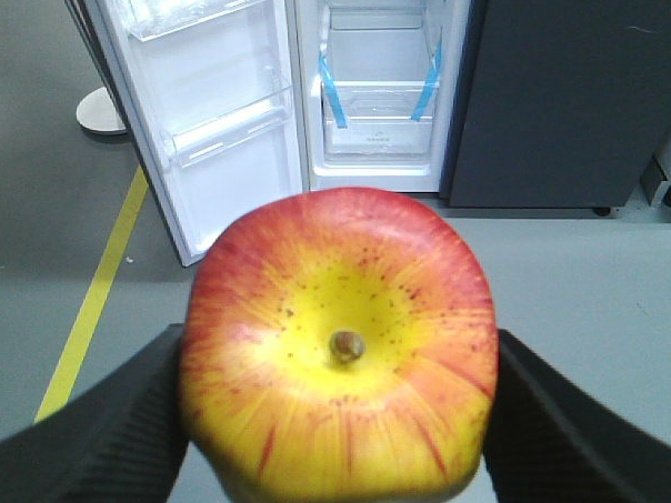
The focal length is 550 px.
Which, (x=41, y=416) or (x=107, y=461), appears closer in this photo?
(x=107, y=461)

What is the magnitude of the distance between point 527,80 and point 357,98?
1.333 feet

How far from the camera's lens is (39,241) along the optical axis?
151.8 centimetres

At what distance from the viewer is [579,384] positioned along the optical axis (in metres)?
1.215

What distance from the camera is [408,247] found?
11.1cm

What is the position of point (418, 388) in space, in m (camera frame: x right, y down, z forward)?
(0.014, 0.023, 0.092)

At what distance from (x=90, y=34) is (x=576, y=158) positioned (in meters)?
1.106

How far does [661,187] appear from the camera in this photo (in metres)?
1.491

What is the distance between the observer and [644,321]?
1.295 meters

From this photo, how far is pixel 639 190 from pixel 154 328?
1.370 metres

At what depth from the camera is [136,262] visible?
1454 mm

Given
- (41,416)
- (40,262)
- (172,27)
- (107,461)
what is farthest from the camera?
(40,262)

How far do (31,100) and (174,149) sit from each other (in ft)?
3.923

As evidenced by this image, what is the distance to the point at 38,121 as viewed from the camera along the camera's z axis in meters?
1.868

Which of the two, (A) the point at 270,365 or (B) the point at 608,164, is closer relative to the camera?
(A) the point at 270,365

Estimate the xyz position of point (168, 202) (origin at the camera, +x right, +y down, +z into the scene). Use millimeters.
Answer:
(-362, -106, 1191)

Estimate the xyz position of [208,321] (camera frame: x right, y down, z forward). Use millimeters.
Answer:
(-24, 13, 103)

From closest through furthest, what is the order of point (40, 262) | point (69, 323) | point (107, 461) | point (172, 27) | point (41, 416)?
point (107, 461), point (172, 27), point (41, 416), point (69, 323), point (40, 262)

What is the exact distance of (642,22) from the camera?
1073 millimetres

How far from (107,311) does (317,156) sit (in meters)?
0.658

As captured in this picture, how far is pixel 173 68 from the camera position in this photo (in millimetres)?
996

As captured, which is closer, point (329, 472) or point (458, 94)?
point (329, 472)
